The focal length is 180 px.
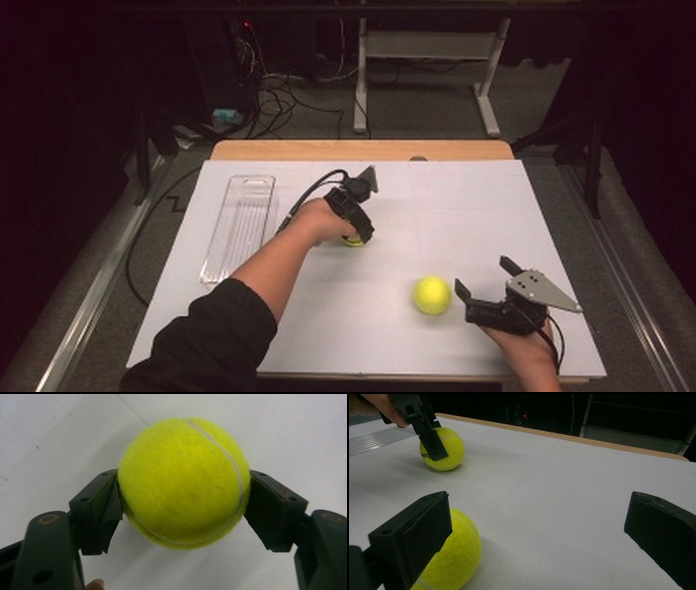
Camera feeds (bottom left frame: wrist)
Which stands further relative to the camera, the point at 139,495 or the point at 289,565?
the point at 289,565

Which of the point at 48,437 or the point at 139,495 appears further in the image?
the point at 48,437

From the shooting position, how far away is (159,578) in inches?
5.58

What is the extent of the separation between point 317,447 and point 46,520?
0.18m

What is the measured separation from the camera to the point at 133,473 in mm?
86

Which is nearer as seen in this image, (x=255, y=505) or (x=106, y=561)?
(x=255, y=505)

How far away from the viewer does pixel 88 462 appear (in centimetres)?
11.9

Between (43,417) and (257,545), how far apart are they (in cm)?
18.1

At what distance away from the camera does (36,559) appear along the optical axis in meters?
0.05

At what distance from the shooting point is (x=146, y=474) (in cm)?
8.1

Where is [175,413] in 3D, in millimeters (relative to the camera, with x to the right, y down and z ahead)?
(2, -53, 119)

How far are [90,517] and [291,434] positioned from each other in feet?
0.48

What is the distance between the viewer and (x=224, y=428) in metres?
0.12

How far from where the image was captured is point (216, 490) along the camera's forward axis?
0.253 feet

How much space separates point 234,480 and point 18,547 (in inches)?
3.46

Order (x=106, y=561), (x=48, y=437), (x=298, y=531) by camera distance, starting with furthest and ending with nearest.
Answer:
(x=106, y=561) → (x=48, y=437) → (x=298, y=531)

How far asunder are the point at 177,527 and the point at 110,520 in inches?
1.26

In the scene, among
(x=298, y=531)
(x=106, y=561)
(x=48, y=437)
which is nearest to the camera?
(x=298, y=531)

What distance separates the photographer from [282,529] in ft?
0.25

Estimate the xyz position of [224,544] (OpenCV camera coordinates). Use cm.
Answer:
(4.2, 4.3, 14.3)

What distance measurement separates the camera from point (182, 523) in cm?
7.8

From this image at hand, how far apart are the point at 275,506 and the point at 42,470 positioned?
0.14m

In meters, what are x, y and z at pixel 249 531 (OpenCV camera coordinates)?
(0.062, 0.032, 0.143)
